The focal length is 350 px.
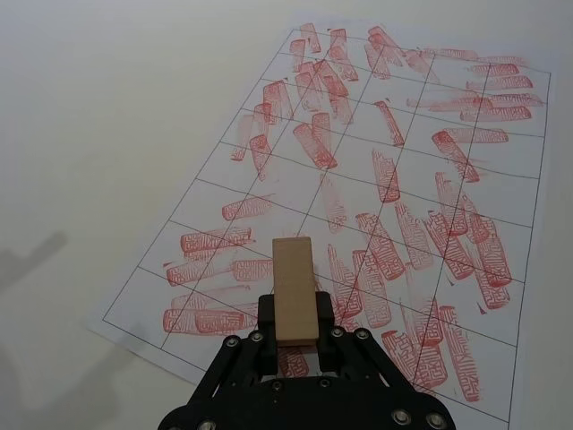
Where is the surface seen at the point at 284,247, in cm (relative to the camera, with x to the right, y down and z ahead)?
(0.0, 1.5, 16.9)

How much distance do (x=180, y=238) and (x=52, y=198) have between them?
0.100 meters

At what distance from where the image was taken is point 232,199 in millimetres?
218

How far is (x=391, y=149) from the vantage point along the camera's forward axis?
0.732 feet

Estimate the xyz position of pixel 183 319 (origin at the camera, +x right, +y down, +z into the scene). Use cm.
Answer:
(-5.4, 5.5, 18.5)

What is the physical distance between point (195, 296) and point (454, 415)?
13.5cm

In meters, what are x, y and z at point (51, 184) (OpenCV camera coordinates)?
(-0.160, -0.021, 0.240)

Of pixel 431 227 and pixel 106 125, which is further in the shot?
pixel 106 125

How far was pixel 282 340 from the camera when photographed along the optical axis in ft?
0.499

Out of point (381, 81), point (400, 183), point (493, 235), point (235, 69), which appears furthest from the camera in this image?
point (235, 69)

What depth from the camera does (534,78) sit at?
23.9 centimetres

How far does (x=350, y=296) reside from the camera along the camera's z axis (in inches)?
7.19

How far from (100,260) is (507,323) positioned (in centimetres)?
22.1

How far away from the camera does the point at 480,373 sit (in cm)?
16.0

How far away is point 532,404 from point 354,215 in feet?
0.388

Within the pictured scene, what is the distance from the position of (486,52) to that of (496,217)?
0.138 m

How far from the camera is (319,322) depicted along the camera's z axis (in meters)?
0.157

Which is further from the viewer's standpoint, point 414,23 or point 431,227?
point 414,23

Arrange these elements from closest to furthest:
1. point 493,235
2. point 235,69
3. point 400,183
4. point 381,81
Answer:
point 493,235
point 400,183
point 381,81
point 235,69

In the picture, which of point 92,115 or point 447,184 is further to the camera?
point 92,115

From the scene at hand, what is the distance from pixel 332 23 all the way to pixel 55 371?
30.6 cm

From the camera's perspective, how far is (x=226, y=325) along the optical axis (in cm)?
18.1

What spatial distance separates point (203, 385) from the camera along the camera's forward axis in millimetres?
125
